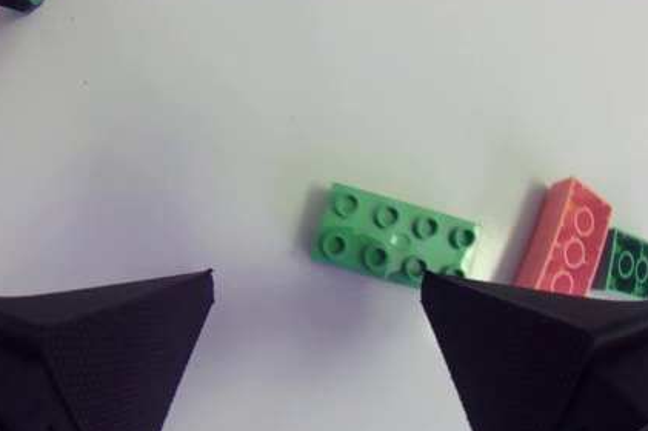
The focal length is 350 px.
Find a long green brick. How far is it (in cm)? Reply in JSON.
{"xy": [396, 233], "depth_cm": 13.1}
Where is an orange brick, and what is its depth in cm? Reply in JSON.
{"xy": [570, 240], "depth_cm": 12.6}
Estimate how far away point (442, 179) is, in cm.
15.3
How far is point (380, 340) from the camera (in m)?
0.141
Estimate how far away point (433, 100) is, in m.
0.161
